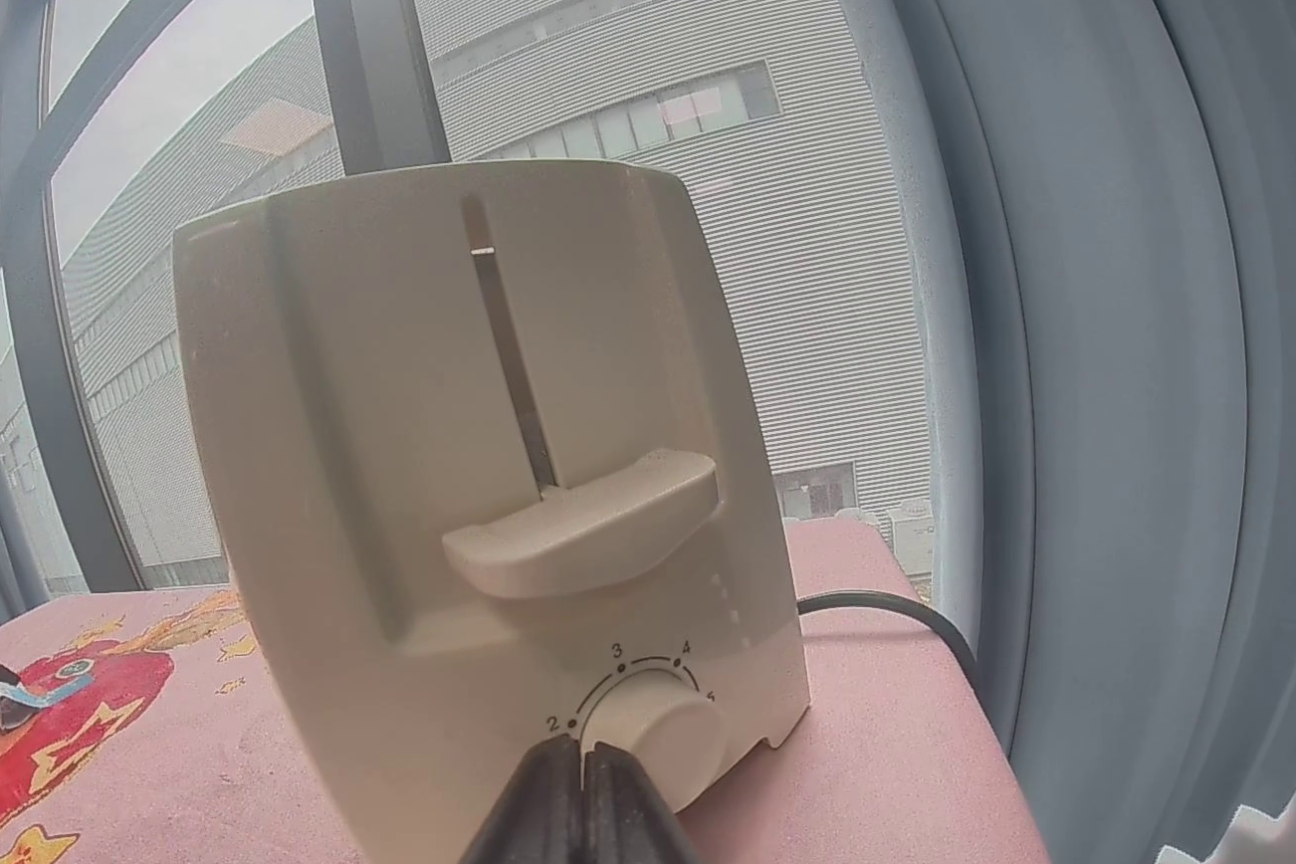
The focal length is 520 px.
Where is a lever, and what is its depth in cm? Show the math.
Location: (585, 519)
Opposite edges: (461, 578), (719, 488)
Size in the image = √((719 − 461)² + (578 − 488)²) = 273 px
Actual size ≈ 4.7 cm
Distance = focal length × actual size ÷ size in the image = 520 × 4.7 ÷ 273 = 9.0 cm
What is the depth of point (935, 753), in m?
0.111
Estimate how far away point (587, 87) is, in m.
0.533
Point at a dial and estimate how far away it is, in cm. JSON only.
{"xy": [647, 716], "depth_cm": 9.2}
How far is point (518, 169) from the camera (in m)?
0.091
